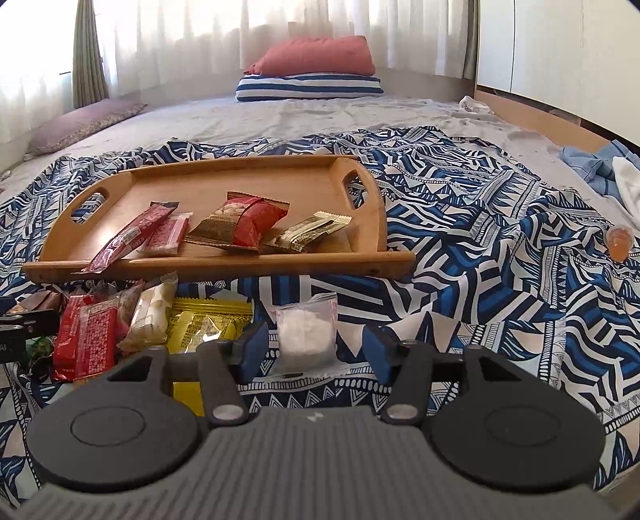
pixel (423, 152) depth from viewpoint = 48.1 cm
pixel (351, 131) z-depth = 59.8 cm
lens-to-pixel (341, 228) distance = 26.1 cm
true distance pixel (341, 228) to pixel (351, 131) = 41.7 cm
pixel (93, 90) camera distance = 119.0 cm
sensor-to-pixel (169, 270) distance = 20.5 cm
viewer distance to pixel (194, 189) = 35.9 cm
